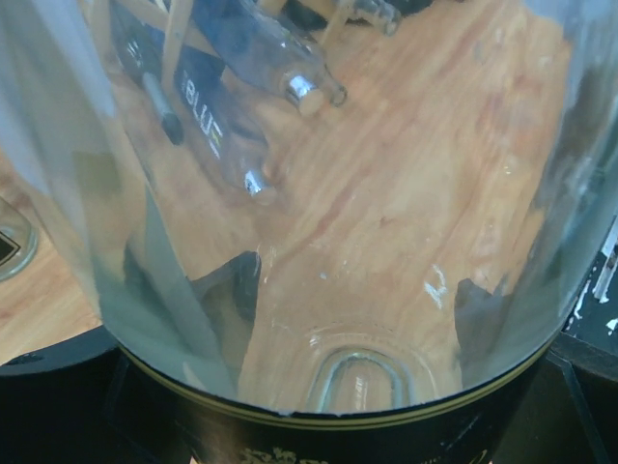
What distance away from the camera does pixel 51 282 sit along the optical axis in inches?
18.02

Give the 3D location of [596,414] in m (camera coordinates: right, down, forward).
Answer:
(0.045, 0.028, 0.060)

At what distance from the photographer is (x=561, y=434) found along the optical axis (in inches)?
2.78

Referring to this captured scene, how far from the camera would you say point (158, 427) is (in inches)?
3.65

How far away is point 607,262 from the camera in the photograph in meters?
0.429

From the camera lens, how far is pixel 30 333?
431 millimetres

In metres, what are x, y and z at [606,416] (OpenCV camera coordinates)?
(0.045, 0.028, 0.058)

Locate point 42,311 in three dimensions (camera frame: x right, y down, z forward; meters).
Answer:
(-0.268, 0.081, 0.442)

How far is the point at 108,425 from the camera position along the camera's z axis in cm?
7.4

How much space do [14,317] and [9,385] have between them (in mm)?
470

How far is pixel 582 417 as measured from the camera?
2.53 inches

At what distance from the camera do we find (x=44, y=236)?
0.489 meters

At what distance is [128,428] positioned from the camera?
8.1cm
